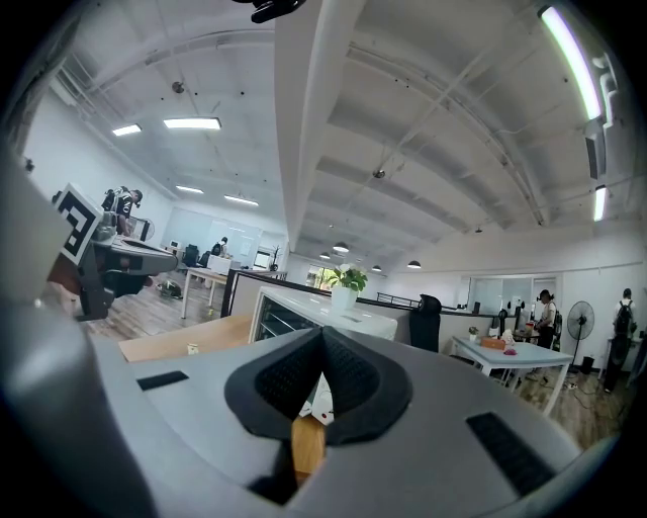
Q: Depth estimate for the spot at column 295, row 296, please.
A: 493 millimetres.
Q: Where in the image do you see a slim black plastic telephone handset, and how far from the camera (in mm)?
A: Not visible.
